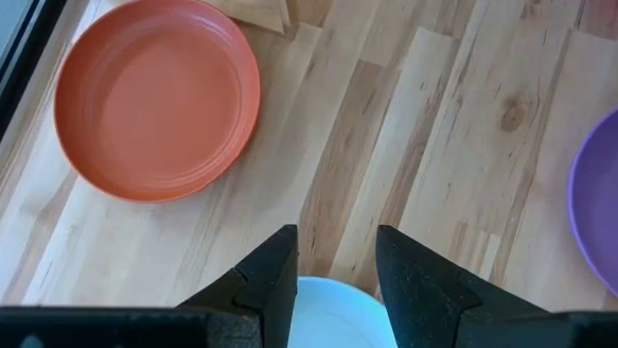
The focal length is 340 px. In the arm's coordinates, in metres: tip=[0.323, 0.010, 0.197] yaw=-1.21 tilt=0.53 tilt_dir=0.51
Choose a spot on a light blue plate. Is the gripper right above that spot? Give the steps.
Light blue plate: pixel (341, 337)
Going straight down, the gripper lands at: (342, 242)
Error right in the picture ≈ -0.002 m
Error up in the picture ≈ -0.084 m
Picture right, in the arm's axes = (cos(yaw), sin(yaw)) = (cos(-1.21), sin(-1.21)) = (0.353, -0.936)
Picture up, in the arm's axes = (-sin(yaw), cos(yaw)) = (0.936, 0.353)
Move = error right · picture right + error up · picture up = -0.002 · (0.353, -0.936) + (-0.084) · (0.936, 0.353) = (-0.079, -0.028) m
Goal = tip + move = (0.323, 0.010) + (-0.079, -0.028) = (0.244, -0.018) m
Length of the move = √((-0.079)² + (-0.028)²) = 0.084 m
Lined up (within 0.02 m)? 0.084 ≥ 0.02, so no
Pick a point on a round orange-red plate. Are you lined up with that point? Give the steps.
Round orange-red plate: pixel (157, 93)
Going straight down, the gripper lands at: (342, 242)
Error right in the picture ≈ -0.181 m
Error up in the picture ≈ 0.144 m
Picture right, in the arm's axes = (cos(yaw), sin(yaw)) = (cos(-1.21), sin(-1.21)) = (0.353, -0.936)
Picture up, in the arm's axes = (-sin(yaw), cos(yaw)) = (0.936, 0.353)
Move = error right · picture right + error up · picture up = -0.181 · (0.353, -0.936) + 0.144 · (0.936, 0.353) = (0.071, 0.220) m
Goal = tip + move = (0.323, 0.010) + (0.071, 0.220) = (0.394, 0.230) m
Length of the move = √(0.071² + 0.220²) = 0.231 m
Lined up (within 0.02 m)? 0.231 ≥ 0.02, so no
